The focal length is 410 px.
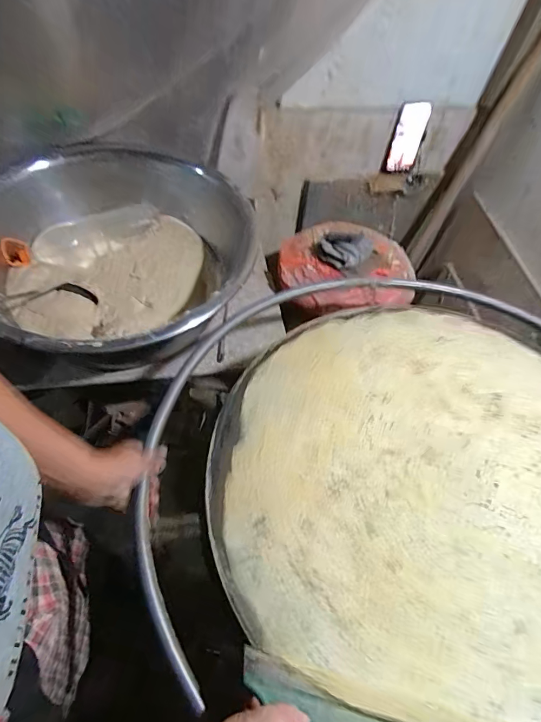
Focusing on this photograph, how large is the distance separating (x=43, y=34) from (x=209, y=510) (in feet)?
3.17

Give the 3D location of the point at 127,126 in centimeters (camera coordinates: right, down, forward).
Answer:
(-33.0, -52.4, 98.4)

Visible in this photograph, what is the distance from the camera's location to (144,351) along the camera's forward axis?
0.83 m

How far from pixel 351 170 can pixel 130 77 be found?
1.880 feet

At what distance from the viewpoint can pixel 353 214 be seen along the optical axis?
4.202 ft

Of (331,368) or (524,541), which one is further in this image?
(331,368)

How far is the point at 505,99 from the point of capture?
112.3cm

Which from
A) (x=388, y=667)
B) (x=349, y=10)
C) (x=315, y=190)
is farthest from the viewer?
(x=315, y=190)

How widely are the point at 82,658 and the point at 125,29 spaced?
1.16 meters

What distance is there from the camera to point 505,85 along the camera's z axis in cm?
111.1

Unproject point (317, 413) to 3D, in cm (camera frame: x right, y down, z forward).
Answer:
(6.8, 8.2, 59.9)

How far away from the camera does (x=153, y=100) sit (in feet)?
3.17

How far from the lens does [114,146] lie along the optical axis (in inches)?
39.52

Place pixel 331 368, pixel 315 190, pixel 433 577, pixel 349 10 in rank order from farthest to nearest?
1. pixel 315 190
2. pixel 349 10
3. pixel 331 368
4. pixel 433 577

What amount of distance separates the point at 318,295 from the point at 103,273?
0.50 meters

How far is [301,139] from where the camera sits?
109.7 cm

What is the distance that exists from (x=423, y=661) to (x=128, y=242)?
38.66 inches

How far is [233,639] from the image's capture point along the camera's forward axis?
0.91 metres

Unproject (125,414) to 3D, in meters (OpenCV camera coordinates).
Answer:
(-0.387, 0.146, 1.046)

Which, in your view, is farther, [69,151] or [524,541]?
[69,151]

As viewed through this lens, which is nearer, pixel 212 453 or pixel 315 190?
pixel 212 453

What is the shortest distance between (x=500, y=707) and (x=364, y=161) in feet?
3.79

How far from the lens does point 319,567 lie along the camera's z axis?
0.47 m
